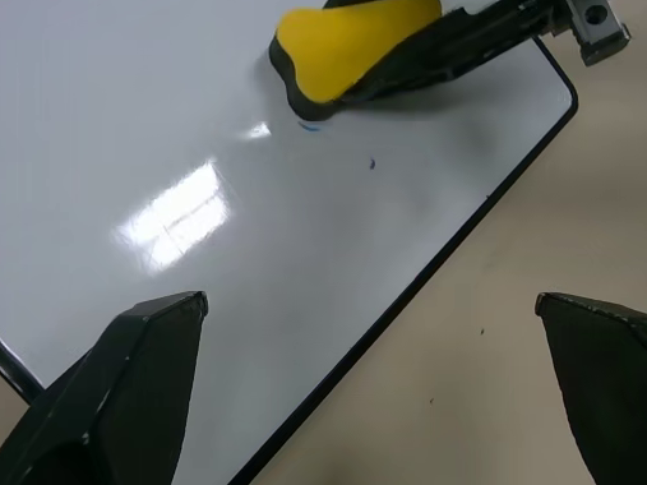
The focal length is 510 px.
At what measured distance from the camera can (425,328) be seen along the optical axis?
0.185 m

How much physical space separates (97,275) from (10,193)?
0.108ft

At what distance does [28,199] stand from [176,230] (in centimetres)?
4.2

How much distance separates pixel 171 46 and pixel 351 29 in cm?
6.4

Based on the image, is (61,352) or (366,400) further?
(366,400)

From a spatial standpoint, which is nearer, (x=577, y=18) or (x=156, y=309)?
(x=156, y=309)

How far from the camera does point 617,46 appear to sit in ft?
0.524

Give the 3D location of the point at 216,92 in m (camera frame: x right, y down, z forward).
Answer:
(-0.038, -0.053, 0.181)

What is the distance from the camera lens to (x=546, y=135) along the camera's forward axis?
0.251m

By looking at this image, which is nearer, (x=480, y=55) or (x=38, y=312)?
(x=38, y=312)

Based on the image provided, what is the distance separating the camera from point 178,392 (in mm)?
85

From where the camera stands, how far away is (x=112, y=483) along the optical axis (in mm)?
61

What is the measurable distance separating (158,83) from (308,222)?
0.069 meters

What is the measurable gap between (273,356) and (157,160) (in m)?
0.074

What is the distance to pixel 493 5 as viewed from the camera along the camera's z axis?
0.563 ft

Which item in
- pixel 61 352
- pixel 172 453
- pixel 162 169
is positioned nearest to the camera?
pixel 172 453

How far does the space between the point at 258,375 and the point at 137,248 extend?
55 millimetres

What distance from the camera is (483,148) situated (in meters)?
0.230

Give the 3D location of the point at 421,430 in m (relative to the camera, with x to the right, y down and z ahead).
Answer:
(0.032, 0.062, 0.162)

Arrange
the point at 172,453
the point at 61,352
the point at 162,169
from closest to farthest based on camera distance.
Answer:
the point at 172,453 → the point at 61,352 → the point at 162,169

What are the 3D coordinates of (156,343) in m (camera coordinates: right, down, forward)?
(-0.025, 0.015, 0.076)

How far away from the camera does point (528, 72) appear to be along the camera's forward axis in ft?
0.849

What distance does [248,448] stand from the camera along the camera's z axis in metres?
0.151
